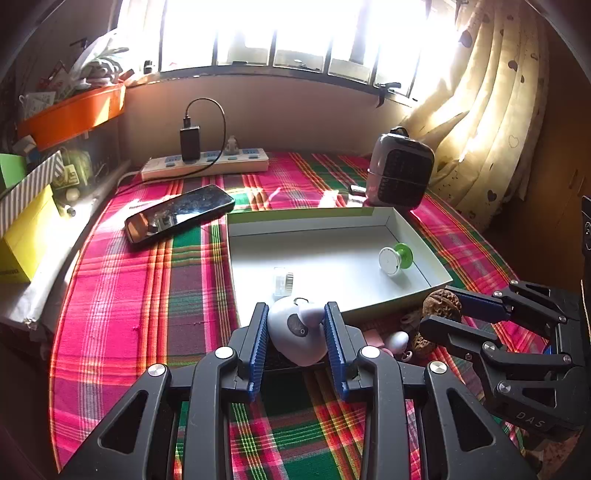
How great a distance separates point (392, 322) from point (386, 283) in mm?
54

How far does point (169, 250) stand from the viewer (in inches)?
9.61

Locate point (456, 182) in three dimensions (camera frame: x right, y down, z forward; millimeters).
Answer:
(586, -247, 650)

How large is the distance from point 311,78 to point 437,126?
14.50 inches

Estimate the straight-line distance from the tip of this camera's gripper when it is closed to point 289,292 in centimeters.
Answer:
7.7

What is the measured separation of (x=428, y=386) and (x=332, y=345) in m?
0.044

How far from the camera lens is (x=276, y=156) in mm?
503

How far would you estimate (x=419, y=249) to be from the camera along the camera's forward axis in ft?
0.899

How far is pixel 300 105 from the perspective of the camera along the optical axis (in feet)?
1.599

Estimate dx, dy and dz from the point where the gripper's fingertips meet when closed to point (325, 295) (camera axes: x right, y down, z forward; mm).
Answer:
(31, 11, 98)

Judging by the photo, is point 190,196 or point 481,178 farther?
point 481,178

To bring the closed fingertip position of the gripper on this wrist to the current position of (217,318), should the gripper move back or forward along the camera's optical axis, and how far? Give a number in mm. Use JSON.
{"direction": "forward", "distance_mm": 65}

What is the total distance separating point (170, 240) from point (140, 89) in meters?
0.445

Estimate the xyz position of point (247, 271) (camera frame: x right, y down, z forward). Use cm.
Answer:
(-5.1, 2.2, 23.6)

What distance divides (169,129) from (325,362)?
0.587m

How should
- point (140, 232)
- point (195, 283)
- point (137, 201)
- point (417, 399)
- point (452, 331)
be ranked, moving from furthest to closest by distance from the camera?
1. point (137, 201)
2. point (140, 232)
3. point (195, 283)
4. point (452, 331)
5. point (417, 399)

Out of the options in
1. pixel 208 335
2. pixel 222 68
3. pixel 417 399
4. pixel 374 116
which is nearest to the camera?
pixel 417 399

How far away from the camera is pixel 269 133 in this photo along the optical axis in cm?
52.4

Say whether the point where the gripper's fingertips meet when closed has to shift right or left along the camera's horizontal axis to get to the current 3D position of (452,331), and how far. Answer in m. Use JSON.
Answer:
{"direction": "right", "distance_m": 0.091}

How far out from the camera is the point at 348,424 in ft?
0.452

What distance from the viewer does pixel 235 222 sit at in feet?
0.854

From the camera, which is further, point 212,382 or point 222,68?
point 222,68

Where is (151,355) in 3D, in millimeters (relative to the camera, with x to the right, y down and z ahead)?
(-125, 91, 154)

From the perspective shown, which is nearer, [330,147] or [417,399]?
[417,399]

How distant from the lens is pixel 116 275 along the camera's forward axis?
0.203 m

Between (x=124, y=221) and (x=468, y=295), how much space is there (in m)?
0.394

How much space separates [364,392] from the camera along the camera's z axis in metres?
0.064
